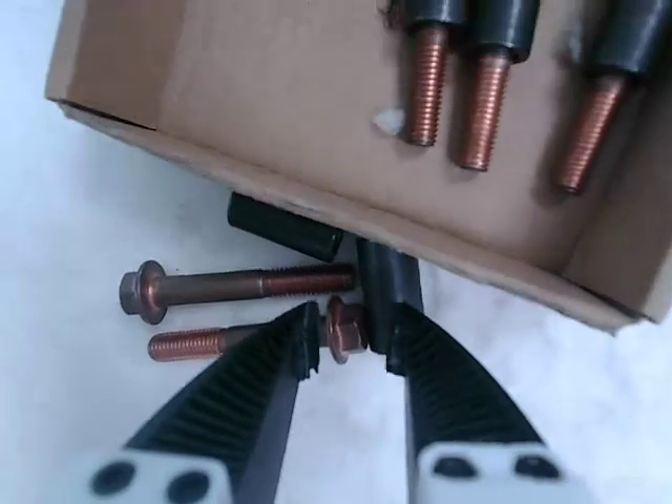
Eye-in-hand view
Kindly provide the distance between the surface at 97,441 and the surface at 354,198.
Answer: Roughly 13.6 centimeters.
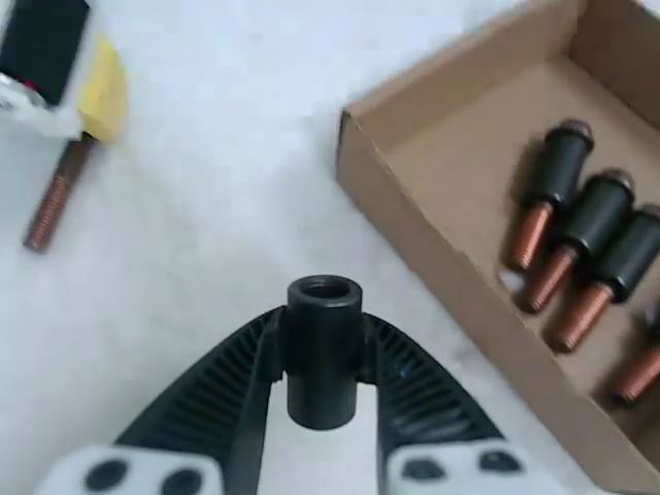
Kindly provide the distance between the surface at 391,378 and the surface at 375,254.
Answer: Roughly 11.1 centimeters.
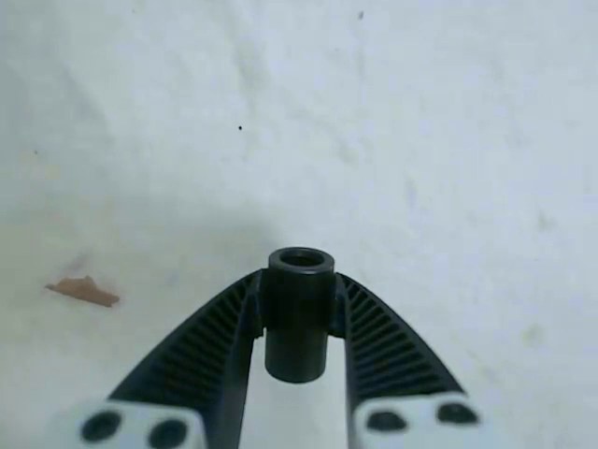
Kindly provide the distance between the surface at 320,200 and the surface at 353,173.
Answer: Roughly 1.6 centimeters.
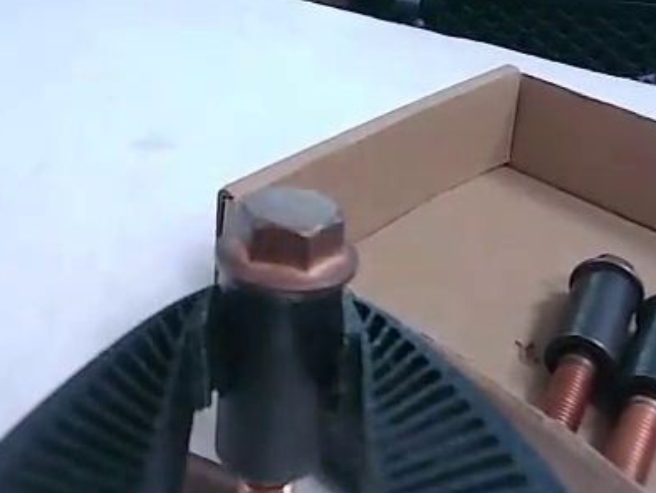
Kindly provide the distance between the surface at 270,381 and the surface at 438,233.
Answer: Roughly 16.7 centimeters.
